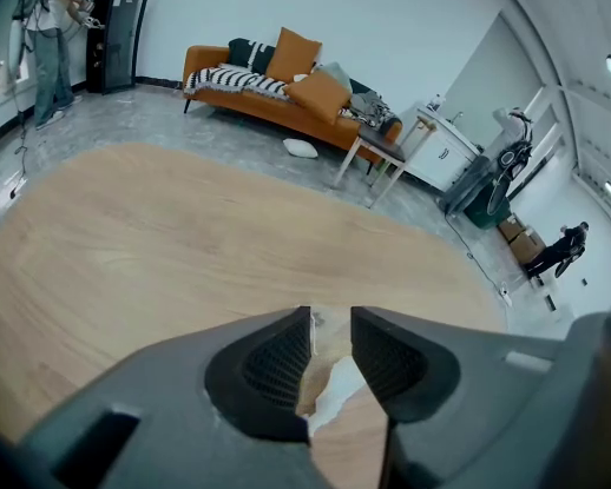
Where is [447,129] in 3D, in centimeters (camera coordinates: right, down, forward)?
(129.0, -103.7, 110.2)

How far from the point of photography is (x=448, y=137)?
1178mm

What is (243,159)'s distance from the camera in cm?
101.8

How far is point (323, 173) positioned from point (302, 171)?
0.173 m

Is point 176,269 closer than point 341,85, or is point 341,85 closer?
point 176,269

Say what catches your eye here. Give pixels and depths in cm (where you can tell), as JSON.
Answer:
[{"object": "white paper", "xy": [335, 382], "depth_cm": 15.4}, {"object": "orange sofa", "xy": [275, 77], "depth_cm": 107.6}, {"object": "person", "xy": [54, 25]}]

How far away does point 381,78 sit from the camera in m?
1.179

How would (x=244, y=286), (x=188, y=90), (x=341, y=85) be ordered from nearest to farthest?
1. (x=244, y=286)
2. (x=188, y=90)
3. (x=341, y=85)

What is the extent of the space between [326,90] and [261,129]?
2.092ft

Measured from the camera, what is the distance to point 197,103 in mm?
1266

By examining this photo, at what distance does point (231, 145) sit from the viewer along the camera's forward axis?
1.061 metres

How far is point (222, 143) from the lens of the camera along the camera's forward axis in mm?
1042

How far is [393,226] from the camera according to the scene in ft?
1.108

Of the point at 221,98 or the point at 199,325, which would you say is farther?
the point at 221,98

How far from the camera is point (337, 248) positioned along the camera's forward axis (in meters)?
0.255

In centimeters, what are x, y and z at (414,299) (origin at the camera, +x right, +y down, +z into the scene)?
(16.5, 9.1, 24.3)

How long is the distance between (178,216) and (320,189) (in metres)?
0.993

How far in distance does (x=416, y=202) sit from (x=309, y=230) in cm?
177.2
